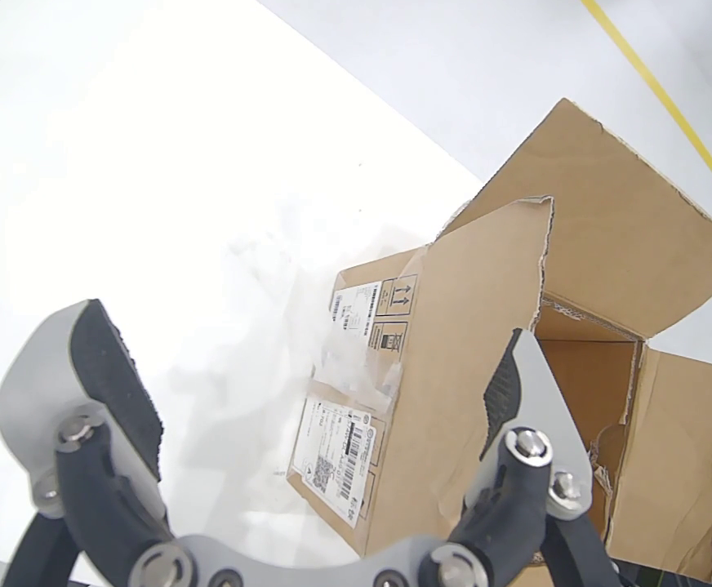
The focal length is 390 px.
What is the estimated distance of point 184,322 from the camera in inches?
14.29

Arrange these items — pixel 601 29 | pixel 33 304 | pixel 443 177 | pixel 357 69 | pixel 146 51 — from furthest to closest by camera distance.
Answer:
pixel 601 29 → pixel 357 69 → pixel 443 177 → pixel 146 51 → pixel 33 304

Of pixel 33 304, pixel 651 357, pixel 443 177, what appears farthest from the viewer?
pixel 443 177

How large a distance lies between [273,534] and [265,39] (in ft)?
1.747

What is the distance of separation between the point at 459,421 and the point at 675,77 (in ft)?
9.431

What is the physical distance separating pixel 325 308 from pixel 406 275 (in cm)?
14.2

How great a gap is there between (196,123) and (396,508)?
1.257 feet

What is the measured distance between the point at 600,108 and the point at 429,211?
1.764 metres

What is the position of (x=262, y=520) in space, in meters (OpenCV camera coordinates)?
(-0.096, 0.236, 0.384)

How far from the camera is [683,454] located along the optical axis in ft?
1.383

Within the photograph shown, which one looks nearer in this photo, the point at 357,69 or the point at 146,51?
the point at 146,51

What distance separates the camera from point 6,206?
0.296 meters

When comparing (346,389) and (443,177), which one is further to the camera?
(443,177)

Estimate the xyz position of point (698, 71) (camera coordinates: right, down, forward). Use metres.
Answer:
(2.002, -1.297, 2.355)

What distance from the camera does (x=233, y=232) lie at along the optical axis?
393mm

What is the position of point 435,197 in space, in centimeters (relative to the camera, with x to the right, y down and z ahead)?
(10.2, -12.4, 52.5)

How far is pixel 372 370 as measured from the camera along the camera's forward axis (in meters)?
0.317

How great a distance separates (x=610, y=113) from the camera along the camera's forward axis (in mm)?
1843

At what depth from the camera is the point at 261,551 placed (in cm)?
38.1

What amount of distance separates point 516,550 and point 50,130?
432 millimetres

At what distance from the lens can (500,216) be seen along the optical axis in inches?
9.30

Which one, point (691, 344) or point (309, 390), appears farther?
point (691, 344)

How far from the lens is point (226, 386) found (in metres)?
0.378
